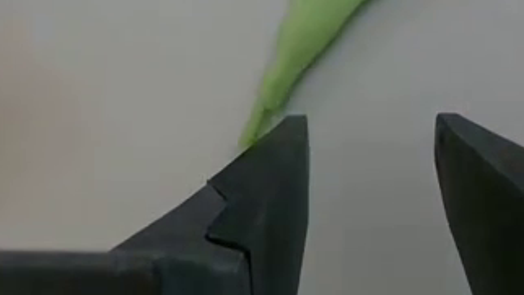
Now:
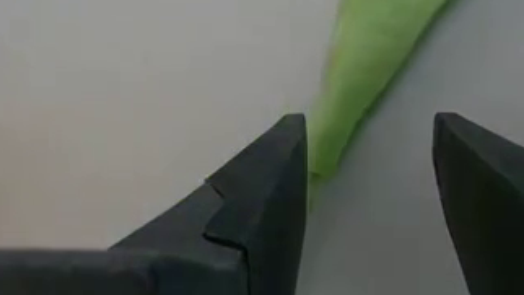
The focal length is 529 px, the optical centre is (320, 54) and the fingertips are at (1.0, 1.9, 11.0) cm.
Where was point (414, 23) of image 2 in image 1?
[345, 6]
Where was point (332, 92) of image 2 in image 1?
[283, 51]
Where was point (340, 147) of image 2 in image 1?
[284, 93]
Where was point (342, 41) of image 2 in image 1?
[293, 15]
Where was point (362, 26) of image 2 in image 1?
[308, 5]
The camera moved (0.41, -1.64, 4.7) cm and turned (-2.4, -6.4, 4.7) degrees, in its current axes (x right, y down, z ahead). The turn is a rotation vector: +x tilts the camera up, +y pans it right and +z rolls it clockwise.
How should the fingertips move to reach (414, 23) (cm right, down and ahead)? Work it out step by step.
Same point in image 1: (345, 6)
Lens distortion: small
Corrected for the turn = (345, 6) rotated by (2.4, 6.4, -4.7) degrees = (400, -21)
Parallax in y = -21 - 23 = -44 px
Pixels from centre = -21 - 54 = -75 px
Depth = (focal length * move down - pixels from centre * move ahead) / parallax = (529 * (-1.64) - (-75) * 4.7) / (-44) = (-867.56 - (-352.5)) / (-44) = -515.06 / (-44) = 11.7 cm
Right of the camera = (x - centre x) * depth / focal length = (414 - 320) * 11.7 / 529 = 2.1 cm
Down from the camera = (y - centre y) * depth / focal length = (23 - 54) * 11.7 / 529 = -0.7 cm
Offset = (right, down, depth) - fingertips = (2.1, -0.7, 11.7) - (1.0, 1.9, 11.0) = (1.1, -2.6, 0.7) cm
Would closing now pinch that exact spot? no
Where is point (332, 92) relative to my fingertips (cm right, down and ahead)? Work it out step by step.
Same point in image 1: (283, 51)
Lens distortion: small
Corrected for the turn = (283, 51) rotated by (2.4, 6.4, -4.7) degrees = (341, 29)
Parallax in y = 29 - 92 = -63 px
Pixels from centre = 29 - 54 = -25 px
Depth = (focal length * move down - pixels from centre * move ahead) / parallax = (529 * (-1.64) - (-25) * 4.7) / (-63) = (-867.56 - (-117.5)) / (-63) = -750.06 / (-63) = 11.9 cm
Right of the camera = (x - centre x) * depth / focal length = (332 - 320) * 11.9 / 529 = 0.3 cm
Down from the camera = (y - centre y) * depth / focal length = (92 - 54) * 11.9 / 529 = 0.9 cm
Offset = (right, down, depth) - fingertips = (0.3, 0.9, 11.9) - (1.0, 1.9, 11.0) = (-0.7, -1.0, 0.9) cm
Would closing now pinch that exact spot? maybe
